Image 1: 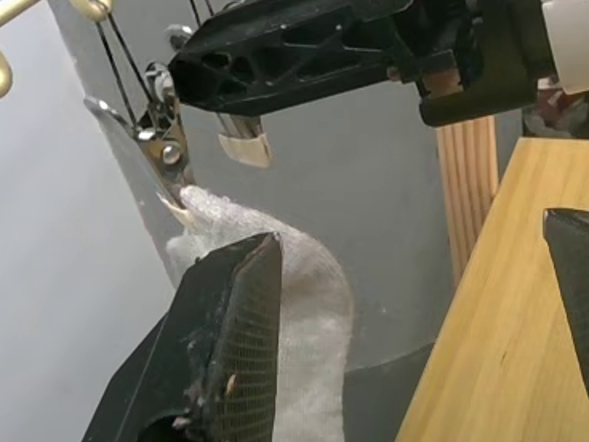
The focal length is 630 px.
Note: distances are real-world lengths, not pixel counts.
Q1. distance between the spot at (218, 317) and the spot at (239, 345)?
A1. 0.4 cm

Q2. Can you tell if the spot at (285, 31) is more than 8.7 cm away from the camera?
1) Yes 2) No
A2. 1

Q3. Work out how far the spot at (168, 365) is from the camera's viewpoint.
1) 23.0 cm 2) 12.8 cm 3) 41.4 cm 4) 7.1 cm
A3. 4

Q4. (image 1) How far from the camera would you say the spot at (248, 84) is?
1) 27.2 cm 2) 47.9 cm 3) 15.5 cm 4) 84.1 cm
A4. 3

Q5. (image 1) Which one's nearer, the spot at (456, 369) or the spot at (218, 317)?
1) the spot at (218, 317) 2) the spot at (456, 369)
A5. 1

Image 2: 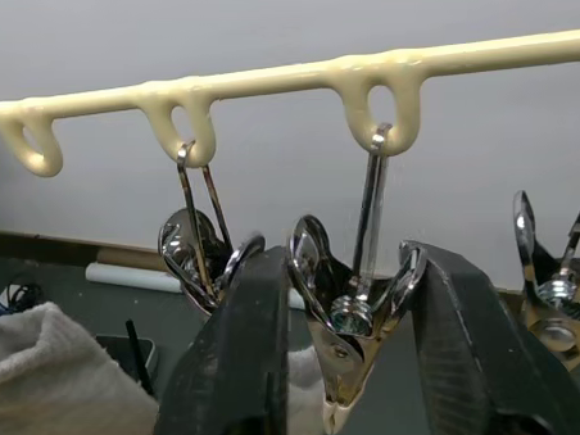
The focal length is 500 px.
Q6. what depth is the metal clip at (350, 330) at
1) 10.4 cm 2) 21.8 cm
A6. 1

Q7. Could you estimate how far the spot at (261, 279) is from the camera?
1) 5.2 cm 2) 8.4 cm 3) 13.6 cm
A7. 2

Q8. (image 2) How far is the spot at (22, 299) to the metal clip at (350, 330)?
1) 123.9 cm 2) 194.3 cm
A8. 1

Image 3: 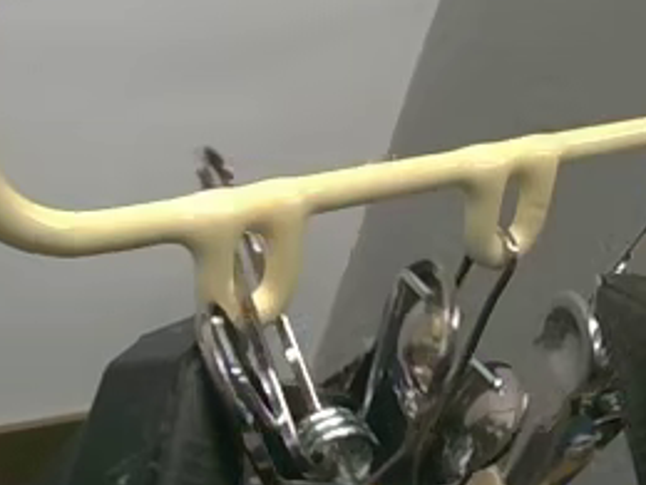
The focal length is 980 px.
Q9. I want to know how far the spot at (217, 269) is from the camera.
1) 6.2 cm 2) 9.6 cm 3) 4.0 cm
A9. 2

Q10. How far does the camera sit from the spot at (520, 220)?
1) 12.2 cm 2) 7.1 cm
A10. 1

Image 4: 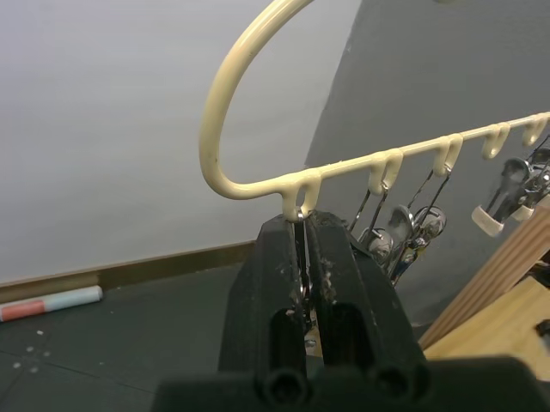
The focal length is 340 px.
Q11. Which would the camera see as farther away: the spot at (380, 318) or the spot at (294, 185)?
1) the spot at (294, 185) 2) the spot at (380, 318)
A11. 1

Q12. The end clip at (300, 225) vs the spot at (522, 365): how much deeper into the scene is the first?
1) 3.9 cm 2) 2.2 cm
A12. 1

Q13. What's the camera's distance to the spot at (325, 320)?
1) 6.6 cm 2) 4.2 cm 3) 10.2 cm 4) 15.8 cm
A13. 1

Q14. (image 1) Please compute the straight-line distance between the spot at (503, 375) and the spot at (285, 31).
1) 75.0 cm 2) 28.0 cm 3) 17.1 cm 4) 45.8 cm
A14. 2

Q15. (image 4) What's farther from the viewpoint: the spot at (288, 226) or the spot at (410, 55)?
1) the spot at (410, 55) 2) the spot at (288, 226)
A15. 1

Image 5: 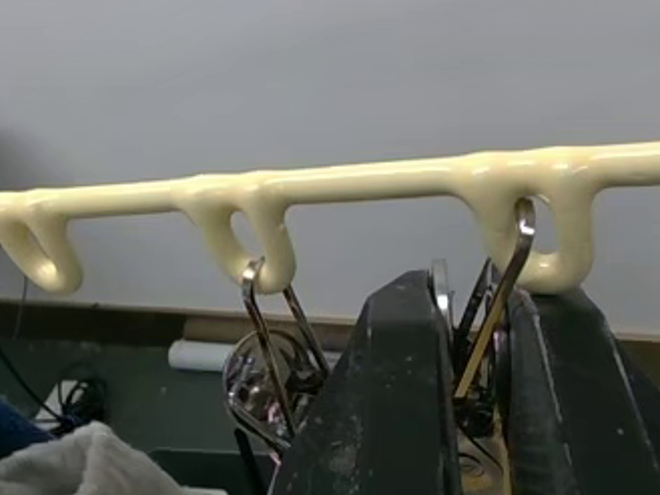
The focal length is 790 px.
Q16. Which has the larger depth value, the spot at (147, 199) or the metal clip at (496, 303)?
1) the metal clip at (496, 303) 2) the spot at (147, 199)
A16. 2

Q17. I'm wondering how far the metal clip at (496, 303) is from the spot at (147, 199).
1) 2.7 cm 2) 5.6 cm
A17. 2

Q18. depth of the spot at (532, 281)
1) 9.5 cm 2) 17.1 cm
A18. 1

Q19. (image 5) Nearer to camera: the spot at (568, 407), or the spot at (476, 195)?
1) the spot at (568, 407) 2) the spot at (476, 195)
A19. 1

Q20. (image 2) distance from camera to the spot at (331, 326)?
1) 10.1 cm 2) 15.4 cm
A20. 1

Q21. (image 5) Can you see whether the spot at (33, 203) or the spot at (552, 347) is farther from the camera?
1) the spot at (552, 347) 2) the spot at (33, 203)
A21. 2

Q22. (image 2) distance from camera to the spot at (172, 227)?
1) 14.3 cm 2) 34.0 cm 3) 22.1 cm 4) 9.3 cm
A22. 1

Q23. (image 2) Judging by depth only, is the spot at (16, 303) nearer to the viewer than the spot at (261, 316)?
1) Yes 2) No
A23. 2

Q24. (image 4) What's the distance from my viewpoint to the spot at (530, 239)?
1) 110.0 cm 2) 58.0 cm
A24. 2

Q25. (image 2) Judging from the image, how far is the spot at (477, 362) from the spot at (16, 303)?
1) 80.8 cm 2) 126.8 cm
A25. 2

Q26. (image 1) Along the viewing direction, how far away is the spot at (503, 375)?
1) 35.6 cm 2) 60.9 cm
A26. 1

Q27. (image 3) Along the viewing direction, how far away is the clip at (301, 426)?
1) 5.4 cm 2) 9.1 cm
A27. 2

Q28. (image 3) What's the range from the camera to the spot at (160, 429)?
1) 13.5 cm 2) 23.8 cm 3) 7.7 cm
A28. 3

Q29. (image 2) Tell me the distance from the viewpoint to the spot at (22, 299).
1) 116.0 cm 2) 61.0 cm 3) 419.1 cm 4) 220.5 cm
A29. 1

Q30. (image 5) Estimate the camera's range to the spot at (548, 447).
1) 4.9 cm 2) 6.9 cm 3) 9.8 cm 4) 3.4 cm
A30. 2

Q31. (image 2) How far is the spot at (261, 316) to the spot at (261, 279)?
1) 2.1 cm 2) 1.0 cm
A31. 2

